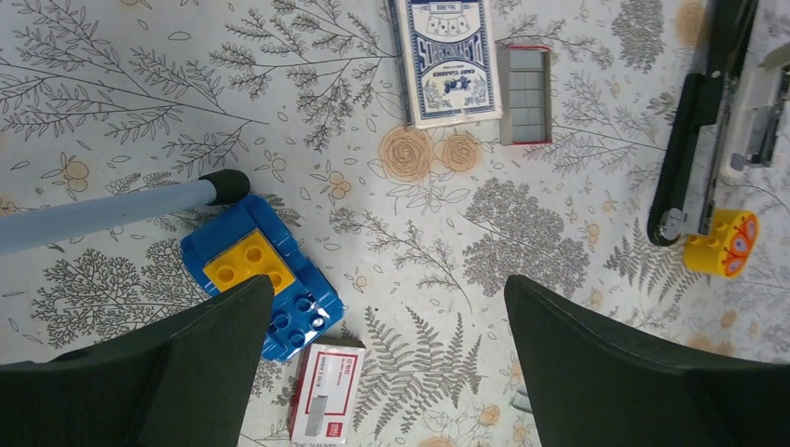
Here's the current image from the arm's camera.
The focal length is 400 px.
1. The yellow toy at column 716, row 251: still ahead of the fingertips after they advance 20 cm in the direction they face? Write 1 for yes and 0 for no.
0
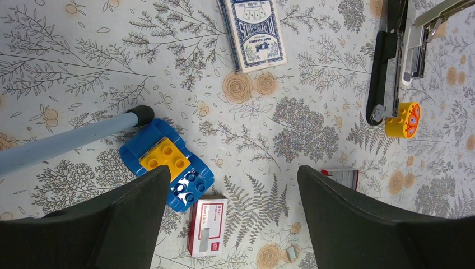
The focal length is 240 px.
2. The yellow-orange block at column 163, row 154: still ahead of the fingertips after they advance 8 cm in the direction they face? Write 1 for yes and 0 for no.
0
